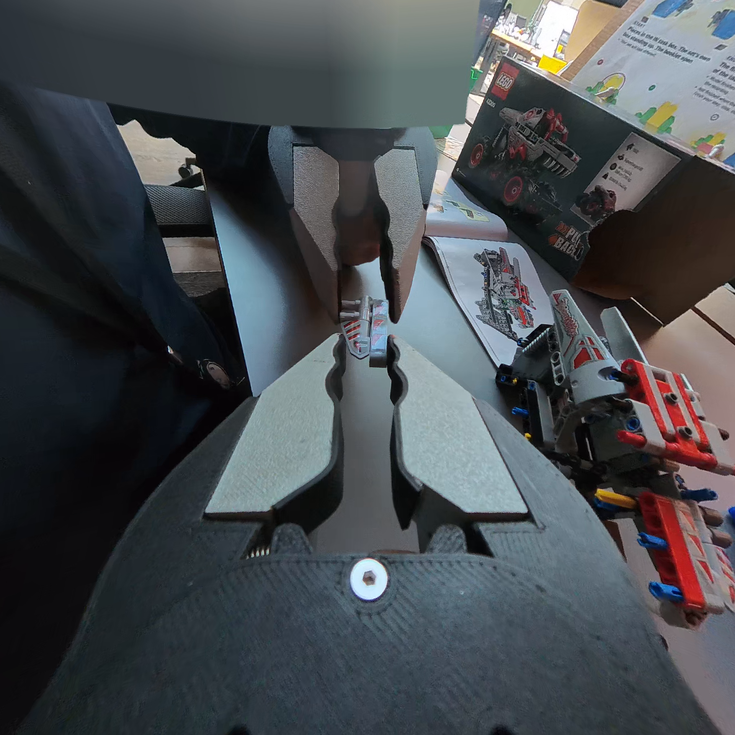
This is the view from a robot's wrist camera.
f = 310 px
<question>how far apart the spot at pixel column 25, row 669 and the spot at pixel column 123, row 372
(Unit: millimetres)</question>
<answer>129 millimetres.</answer>
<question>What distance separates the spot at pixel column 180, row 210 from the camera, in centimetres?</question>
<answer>37.8 centimetres.</answer>
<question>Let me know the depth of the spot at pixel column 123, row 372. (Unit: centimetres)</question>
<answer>17.5 centimetres.</answer>
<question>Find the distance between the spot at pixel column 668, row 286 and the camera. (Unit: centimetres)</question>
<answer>34.7 centimetres.</answer>
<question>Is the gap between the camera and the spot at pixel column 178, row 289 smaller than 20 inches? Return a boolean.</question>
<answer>True</answer>
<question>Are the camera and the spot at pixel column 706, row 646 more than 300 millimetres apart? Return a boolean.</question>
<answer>False</answer>
